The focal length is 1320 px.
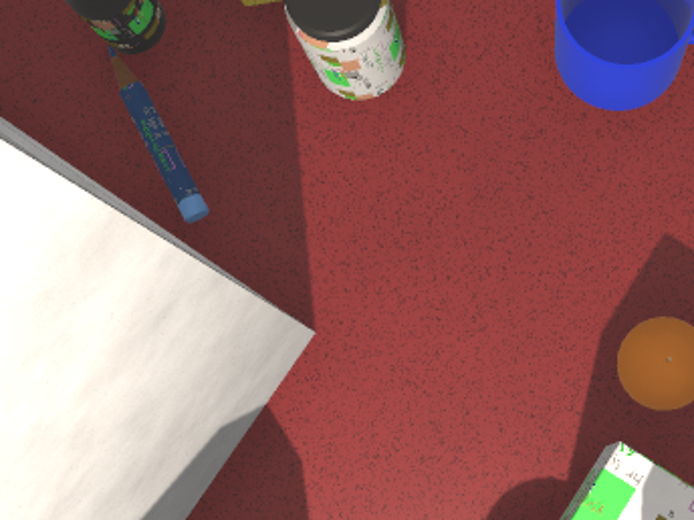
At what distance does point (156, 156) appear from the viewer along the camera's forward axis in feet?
3.033

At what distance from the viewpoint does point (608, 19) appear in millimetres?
907

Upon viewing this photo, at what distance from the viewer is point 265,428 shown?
90.0 cm

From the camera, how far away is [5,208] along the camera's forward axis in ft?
1.356

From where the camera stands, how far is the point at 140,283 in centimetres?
55.3

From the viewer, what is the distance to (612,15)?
907 millimetres
